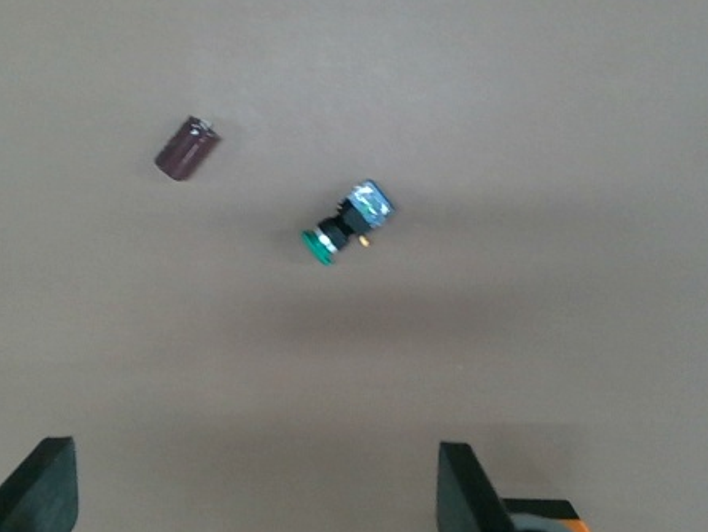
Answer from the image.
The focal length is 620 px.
<question>Could you estimate how far the dark-red cylinder at pixel 188,148 is from the camera, in mm? No need to be exact. Answer in JSON.</question>
<answer>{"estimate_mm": 511}</answer>
<question>What's the z-distance of the green-capped button at pixel 346,230 from the camera, in mm? No need to be exact. Answer in JSON.</question>
<answer>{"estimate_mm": 525}</answer>
<question>depth of point 689,384
Use mm. No need to be exact. Answer in JSON.</question>
<answer>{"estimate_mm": 577}</answer>
<question>please estimate depth for point 481,190
Use mm. No need to be exact. Answer in JSON.</question>
<answer>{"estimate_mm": 539}</answer>
